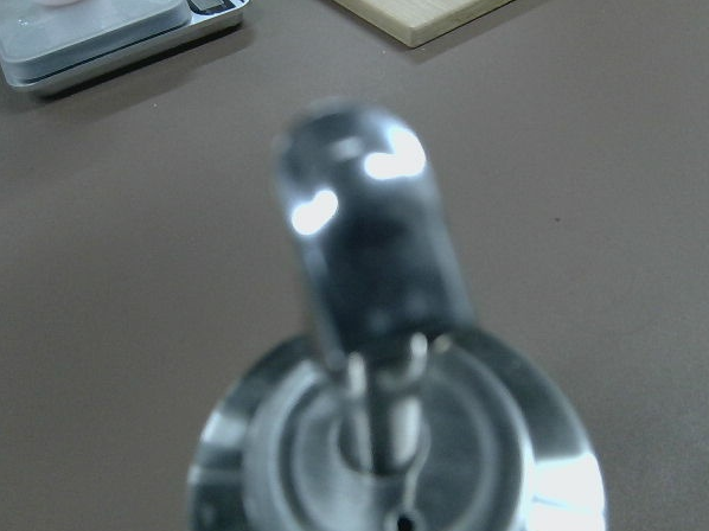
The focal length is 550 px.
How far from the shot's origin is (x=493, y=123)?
36.0cm

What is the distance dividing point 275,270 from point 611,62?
0.287 metres

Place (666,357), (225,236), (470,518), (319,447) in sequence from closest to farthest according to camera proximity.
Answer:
(470,518) < (319,447) < (666,357) < (225,236)

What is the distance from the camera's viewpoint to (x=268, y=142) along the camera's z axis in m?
0.371

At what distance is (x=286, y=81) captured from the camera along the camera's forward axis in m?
0.416

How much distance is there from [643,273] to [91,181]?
0.337 meters

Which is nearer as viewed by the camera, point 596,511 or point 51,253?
point 596,511

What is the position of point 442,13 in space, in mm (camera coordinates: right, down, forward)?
(69, -196, 424)

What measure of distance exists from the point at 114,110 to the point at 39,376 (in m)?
0.223

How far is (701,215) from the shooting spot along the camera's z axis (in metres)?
0.295

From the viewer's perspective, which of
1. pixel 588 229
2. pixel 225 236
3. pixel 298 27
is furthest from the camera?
pixel 298 27

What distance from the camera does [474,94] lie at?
1.255 ft

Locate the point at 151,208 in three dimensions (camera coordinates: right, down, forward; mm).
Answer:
(-126, -36, 342)

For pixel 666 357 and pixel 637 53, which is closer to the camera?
pixel 666 357

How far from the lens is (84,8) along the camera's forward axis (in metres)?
0.439

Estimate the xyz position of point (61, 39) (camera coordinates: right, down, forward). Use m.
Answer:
(-0.221, -0.170, 0.412)

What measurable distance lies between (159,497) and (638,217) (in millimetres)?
276

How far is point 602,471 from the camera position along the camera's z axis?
0.218 m

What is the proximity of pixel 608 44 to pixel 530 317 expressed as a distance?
0.257m

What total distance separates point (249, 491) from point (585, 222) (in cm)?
21.9

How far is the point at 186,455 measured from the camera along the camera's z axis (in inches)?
9.44

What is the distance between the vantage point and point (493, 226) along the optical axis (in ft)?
0.999

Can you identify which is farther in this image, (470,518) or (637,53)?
(637,53)
